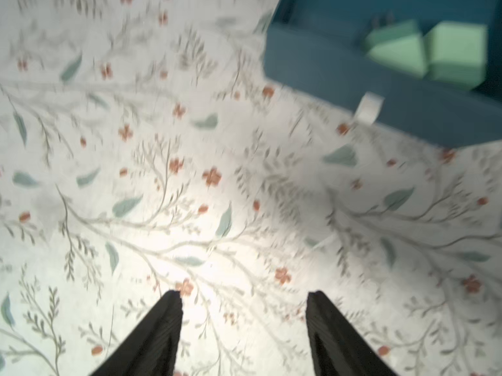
Question: In the wrist camera, up or down from the end effector centerline, how far is the mint green rounded-cube plug at pixel x=456, y=42?
Answer: up by 102mm

Question: Looking down from my wrist, is the mint green rounded-cube plug at pixel x=456, y=42 off to my left?
Answer: no

Question: Approach-axis distance from fingertips to the mint green rounded-cube plug at pixel x=456, y=42, please.
Answer: 147mm

